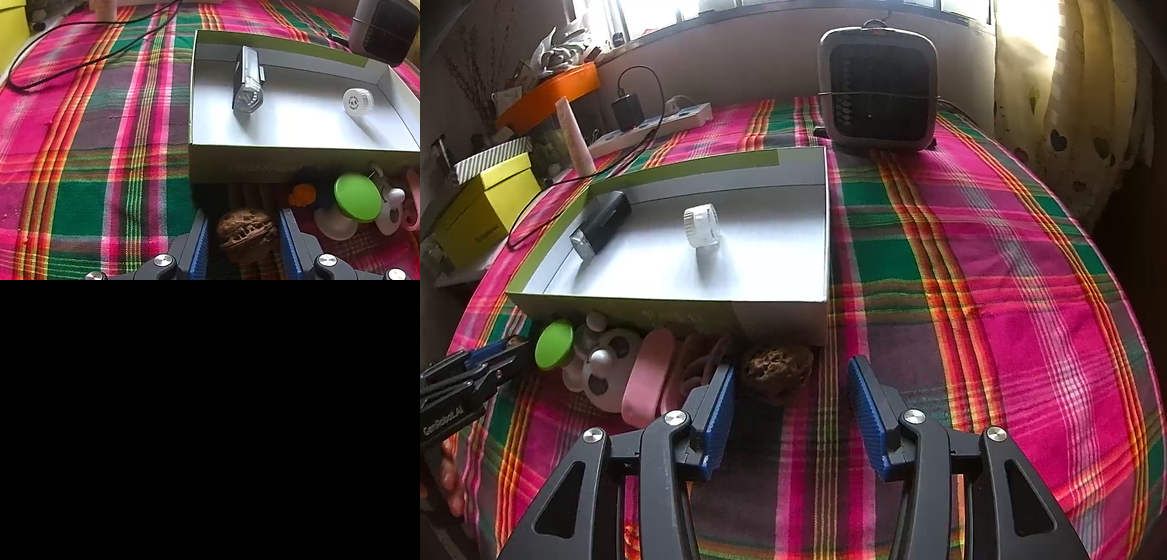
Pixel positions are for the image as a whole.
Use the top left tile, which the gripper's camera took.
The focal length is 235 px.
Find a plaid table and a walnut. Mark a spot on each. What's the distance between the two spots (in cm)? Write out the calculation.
Plaid table: pixel (92, 163), depth ≈ 13.3 cm
Walnut: pixel (245, 234), depth ≈ 10.6 cm
Offset in the image plane ≈ 10.6 cm
Depth offset = 13.3 − 10.6 = 2.7 cm
Straight-line distance = √(offset in the image plane² + depth offset²) = √(10.6² + 2.7²) = 10.9 cm
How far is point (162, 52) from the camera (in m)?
0.224
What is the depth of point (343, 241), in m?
0.132
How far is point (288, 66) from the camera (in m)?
0.242
